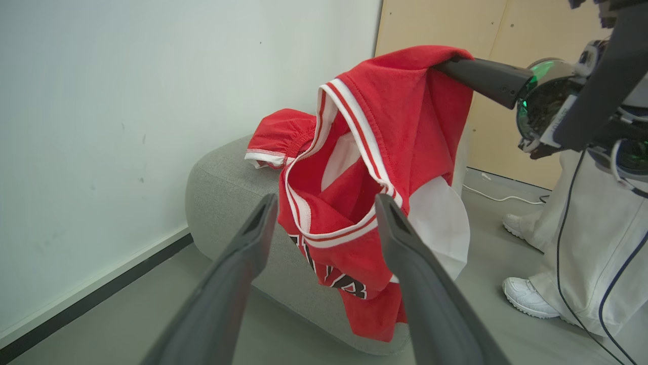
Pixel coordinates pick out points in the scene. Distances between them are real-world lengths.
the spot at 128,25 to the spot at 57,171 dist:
301 millimetres
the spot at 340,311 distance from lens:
416 millimetres
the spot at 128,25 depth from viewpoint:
432 millimetres
